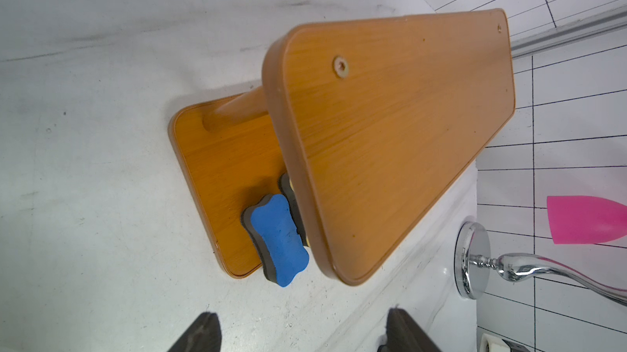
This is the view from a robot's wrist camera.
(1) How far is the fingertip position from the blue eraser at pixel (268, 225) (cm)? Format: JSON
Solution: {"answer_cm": 11.8}
